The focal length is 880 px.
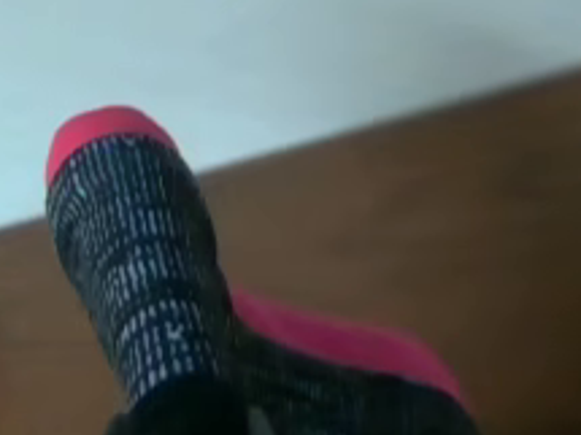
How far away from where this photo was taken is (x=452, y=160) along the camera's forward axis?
70.7 cm

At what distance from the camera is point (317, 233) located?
0.709 meters

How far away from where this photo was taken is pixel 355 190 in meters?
0.720

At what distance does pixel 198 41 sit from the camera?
25.35 inches

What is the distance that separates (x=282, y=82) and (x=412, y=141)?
0.391 ft

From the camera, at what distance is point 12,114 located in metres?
0.681

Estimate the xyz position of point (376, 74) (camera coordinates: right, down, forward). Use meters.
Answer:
(0.066, -0.114, 0.696)

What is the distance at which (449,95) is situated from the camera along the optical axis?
0.729 meters

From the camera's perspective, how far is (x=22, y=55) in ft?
2.071

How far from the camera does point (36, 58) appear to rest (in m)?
0.635

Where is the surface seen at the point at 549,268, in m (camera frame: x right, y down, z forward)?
(0.178, 0.034, 0.638)

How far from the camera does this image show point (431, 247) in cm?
67.3

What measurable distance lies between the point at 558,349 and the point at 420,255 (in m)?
0.119

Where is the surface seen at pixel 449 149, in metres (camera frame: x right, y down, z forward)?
(0.124, -0.055, 0.714)
